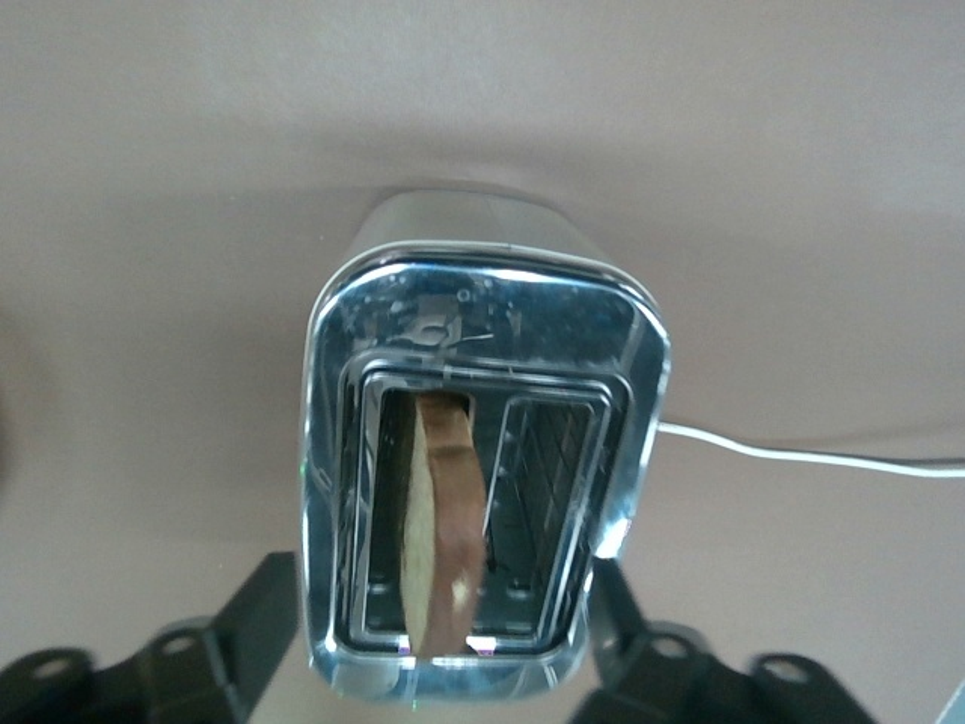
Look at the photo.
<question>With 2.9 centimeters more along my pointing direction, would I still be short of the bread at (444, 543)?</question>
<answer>yes</answer>
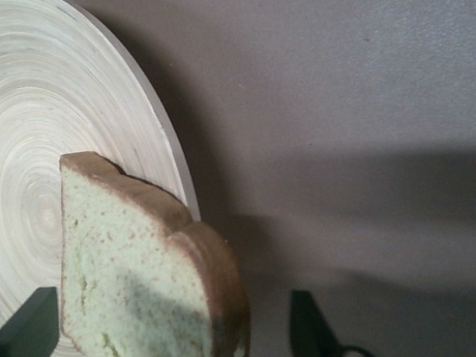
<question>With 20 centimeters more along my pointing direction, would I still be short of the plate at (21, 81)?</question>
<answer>no</answer>
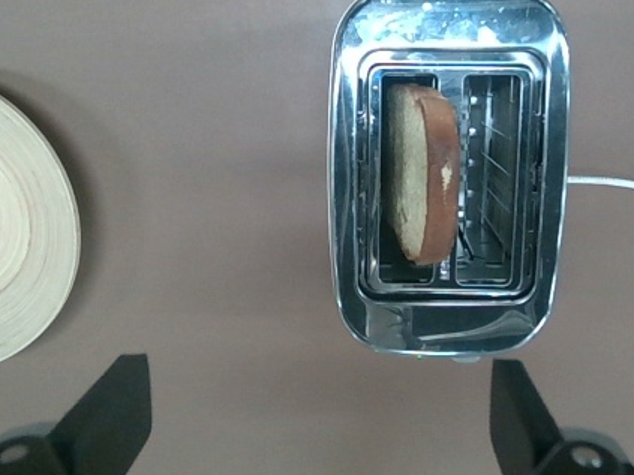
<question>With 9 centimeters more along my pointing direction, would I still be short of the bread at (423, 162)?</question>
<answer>yes</answer>
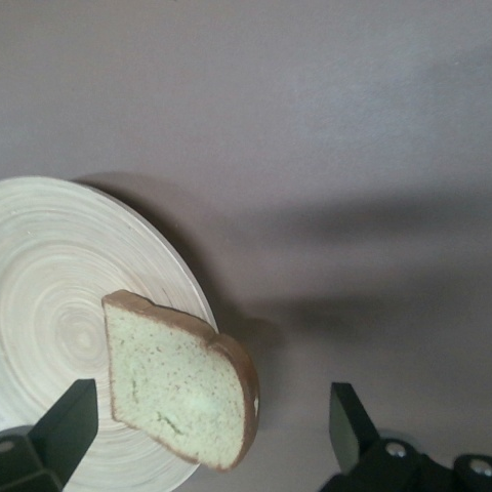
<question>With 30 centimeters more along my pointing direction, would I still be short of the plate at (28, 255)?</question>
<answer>no</answer>
